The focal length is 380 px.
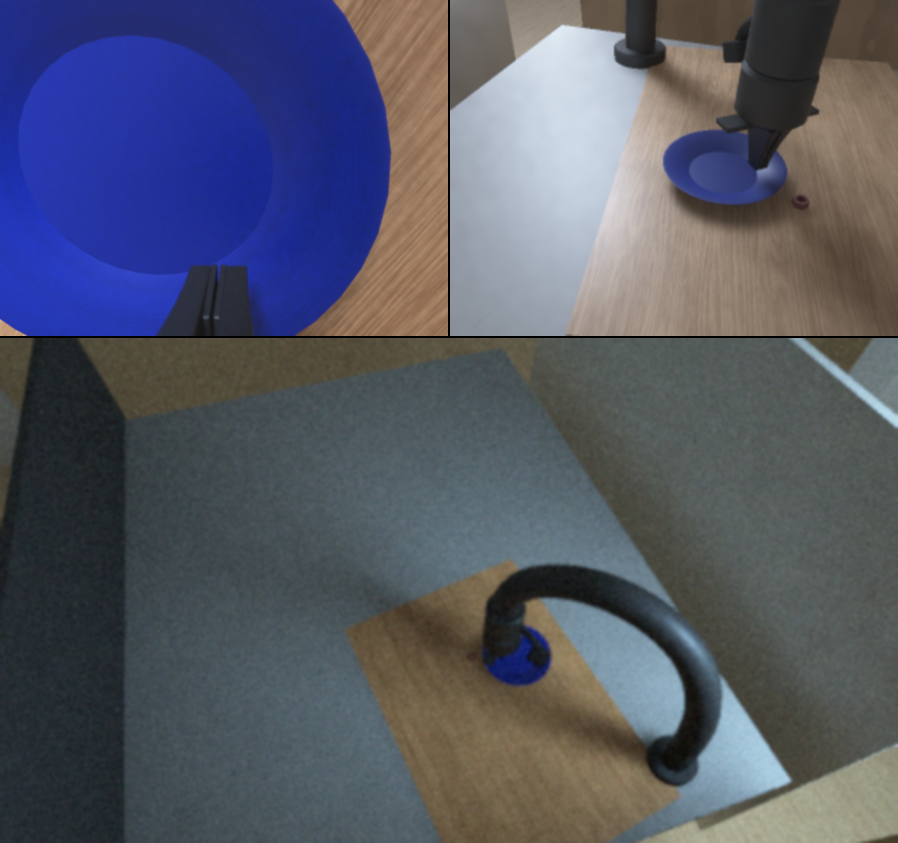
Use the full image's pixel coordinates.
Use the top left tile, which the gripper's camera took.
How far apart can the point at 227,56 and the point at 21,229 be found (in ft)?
0.288

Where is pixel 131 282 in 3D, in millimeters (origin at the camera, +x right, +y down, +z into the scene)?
(-32, 40, 136)

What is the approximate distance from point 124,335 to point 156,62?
3.68 inches

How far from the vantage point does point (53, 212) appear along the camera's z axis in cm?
13.1

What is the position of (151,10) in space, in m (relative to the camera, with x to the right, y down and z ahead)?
(-0.019, -0.041, 0.100)

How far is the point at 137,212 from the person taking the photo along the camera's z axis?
12.7cm

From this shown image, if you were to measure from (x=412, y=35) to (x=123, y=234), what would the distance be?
10.8 cm

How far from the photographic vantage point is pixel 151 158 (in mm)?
120

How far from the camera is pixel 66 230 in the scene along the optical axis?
13.3cm

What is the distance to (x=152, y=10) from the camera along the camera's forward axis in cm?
9.9

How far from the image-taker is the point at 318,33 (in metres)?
0.090

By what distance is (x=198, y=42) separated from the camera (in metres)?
0.103

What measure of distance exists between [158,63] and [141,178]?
3.6 centimetres

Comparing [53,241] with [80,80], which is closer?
[80,80]

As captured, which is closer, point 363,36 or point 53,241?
point 363,36

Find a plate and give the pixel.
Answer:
(162, 158)

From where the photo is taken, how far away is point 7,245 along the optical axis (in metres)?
0.130
